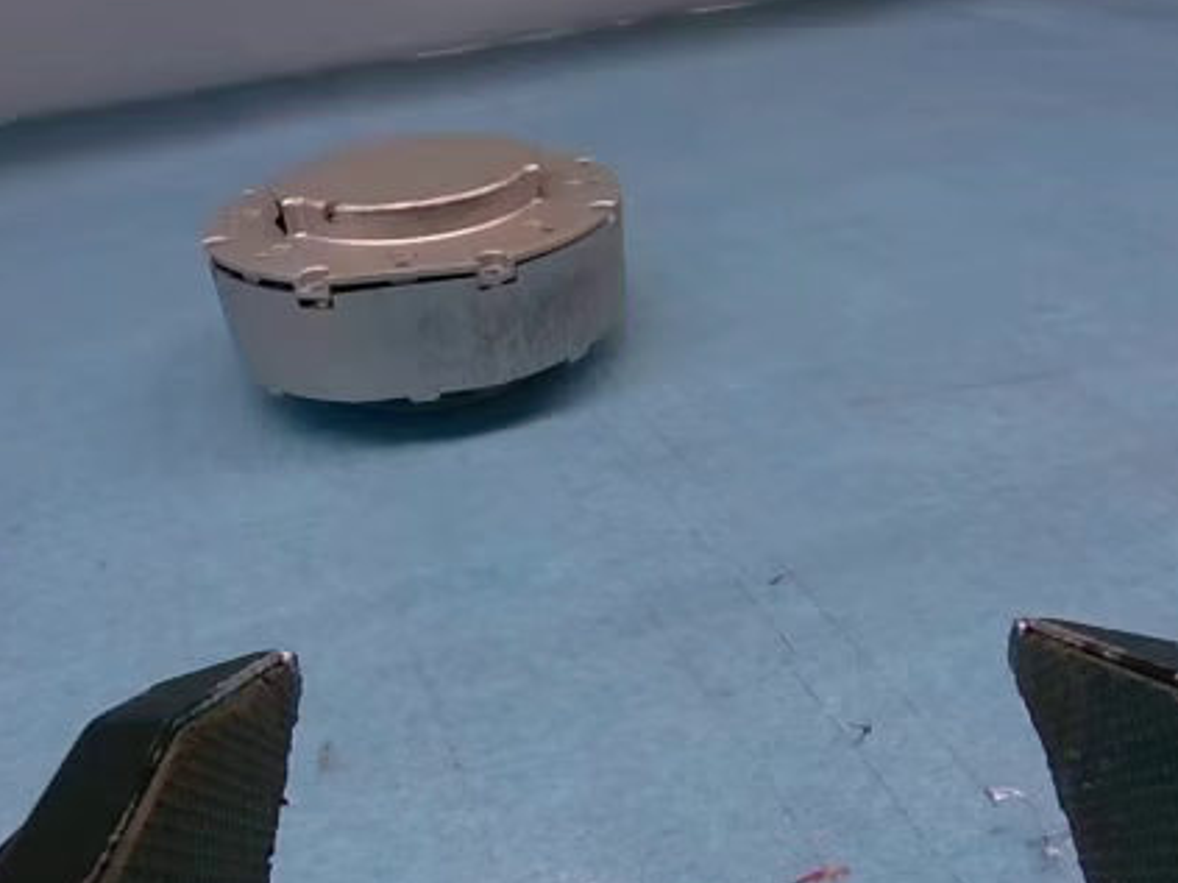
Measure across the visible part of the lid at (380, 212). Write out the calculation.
Physical size: about 8.5 cm
Opposite edges: (214, 218), (615, 205)
Size in pixels = sqrt((615 - 214)^2 + (218 - 205)^2) = 401 px
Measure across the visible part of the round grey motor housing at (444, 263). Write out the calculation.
Physical size: about 8.3 cm
Opposite edges: (225, 307), (621, 228)
Size in pixels = sqrt((621 - 225)^2 + (307 - 228)^2) = 404 px
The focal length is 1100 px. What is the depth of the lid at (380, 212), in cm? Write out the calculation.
Depth = focal length * physical size / size in pixels = 1100 * 8.5 / 401 = 23.3 cm
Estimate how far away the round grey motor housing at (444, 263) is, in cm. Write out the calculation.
Depth = focal length * physical size / size in pixels = 1100 * 8.3 / 404 = 22.6 cm
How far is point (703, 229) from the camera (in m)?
0.297
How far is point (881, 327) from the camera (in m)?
0.251
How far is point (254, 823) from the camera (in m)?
0.092
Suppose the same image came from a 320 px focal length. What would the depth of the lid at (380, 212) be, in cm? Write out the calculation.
Depth = focal length * physical size / size in pixels = 320 * 8.5 / 401 = 6.8 cm
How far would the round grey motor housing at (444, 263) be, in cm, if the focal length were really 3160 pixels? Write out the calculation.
Depth = focal length * physical size / size in pixels = 3160 * 8.3 / 404 = 64.9 cm
